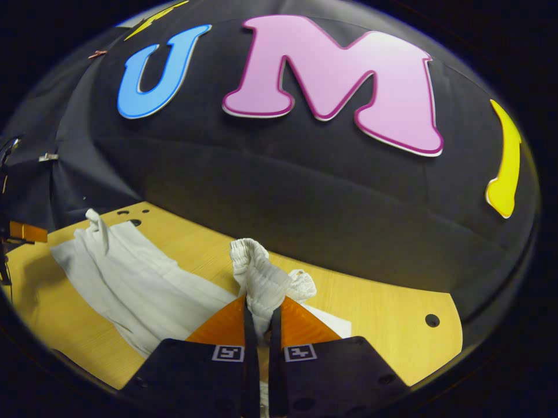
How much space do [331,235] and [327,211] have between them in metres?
0.075

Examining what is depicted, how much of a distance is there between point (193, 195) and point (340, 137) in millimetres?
417

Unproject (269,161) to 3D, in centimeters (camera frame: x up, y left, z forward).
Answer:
(11.9, 1.8, 39.5)

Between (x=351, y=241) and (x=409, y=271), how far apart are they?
24.2cm

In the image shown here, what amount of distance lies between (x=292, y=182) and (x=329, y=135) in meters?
0.143

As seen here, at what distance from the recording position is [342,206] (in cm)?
40.2

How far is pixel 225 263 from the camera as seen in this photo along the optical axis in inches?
18.16

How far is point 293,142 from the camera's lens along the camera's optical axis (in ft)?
1.197

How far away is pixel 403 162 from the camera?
316 mm

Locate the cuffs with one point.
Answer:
[93,223]

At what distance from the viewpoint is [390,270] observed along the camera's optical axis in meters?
0.445

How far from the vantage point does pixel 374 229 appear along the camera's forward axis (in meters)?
0.406

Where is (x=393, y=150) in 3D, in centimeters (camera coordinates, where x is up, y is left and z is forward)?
(13.7, -23.8, 31.2)

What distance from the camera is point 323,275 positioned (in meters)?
0.482

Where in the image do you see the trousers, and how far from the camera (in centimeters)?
[137,284], 18.4 centimeters

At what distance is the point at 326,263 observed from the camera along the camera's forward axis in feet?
1.612

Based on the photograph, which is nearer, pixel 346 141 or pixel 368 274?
pixel 346 141

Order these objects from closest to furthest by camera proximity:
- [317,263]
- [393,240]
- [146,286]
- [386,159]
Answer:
1. [146,286]
2. [386,159]
3. [393,240]
4. [317,263]

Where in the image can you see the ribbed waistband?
(259, 273)

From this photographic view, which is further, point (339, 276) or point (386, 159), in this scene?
point (339, 276)
